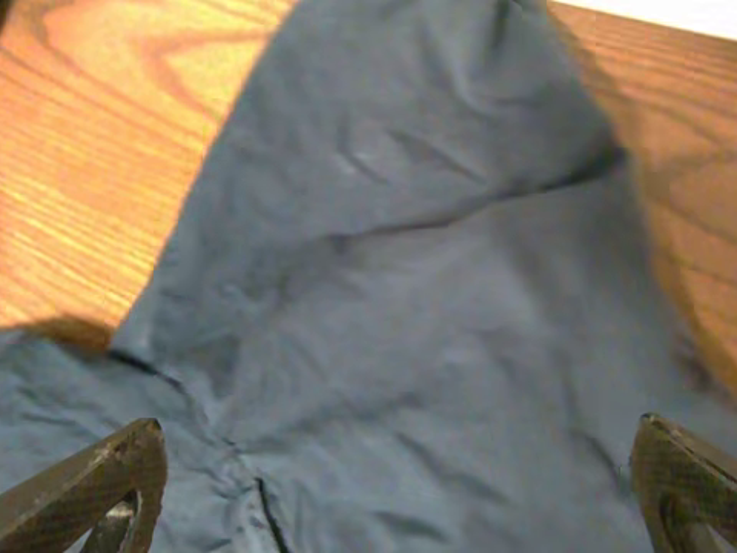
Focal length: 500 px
(1) Depth to the blue fabric at (415, 307), please.
Solution: That's 10.9 in.
(2) dist the surface at (624, 237) to the blue fabric at (415, 307)?
Solution: 4.7 in
(3) What's the depth to the surface at (596, 128)?
Solution: Somewhere near 10.7 in.
(4) the surface at (333, 172) further from lens than the surface at (146, 456)
Solution: yes
